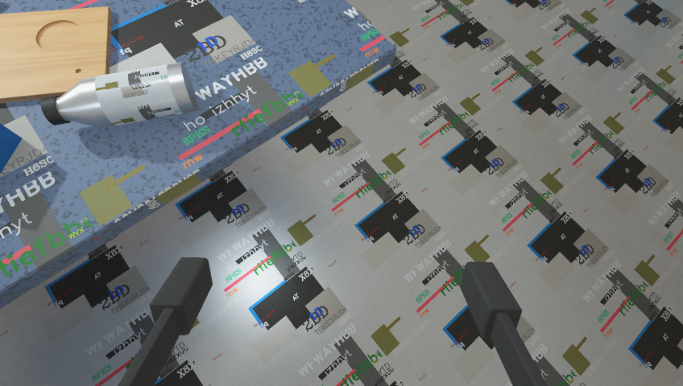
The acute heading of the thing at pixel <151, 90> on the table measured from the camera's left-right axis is 17 degrees.
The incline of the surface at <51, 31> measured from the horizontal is 0 degrees.
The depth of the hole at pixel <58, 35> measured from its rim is 0.003 m.
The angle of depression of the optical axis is 68 degrees.
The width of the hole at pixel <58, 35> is 0.052 m.
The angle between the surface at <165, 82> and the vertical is 68 degrees.
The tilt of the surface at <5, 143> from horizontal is 90 degrees.
